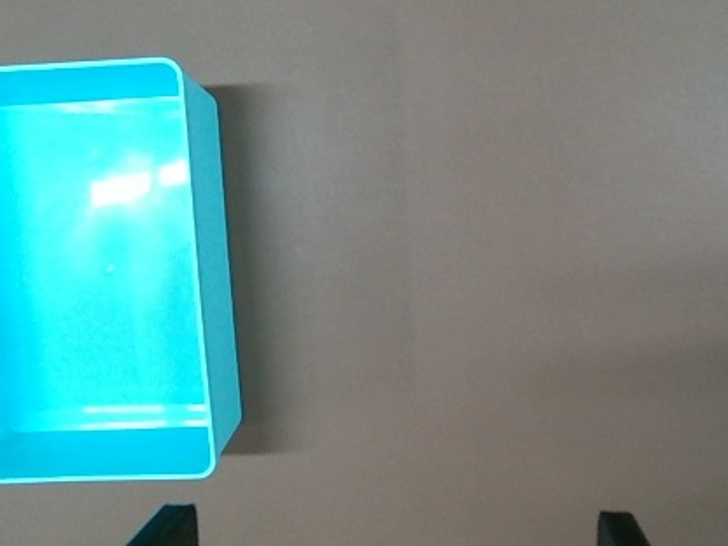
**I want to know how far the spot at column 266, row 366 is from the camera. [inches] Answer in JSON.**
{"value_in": 24.9}

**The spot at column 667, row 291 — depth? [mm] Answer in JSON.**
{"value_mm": 579}

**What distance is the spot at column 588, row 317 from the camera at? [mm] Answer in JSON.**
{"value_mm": 590}

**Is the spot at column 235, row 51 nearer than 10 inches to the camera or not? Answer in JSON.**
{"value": false}

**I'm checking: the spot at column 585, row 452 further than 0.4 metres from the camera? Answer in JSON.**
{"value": true}

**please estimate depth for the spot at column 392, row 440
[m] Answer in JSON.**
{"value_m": 0.625}

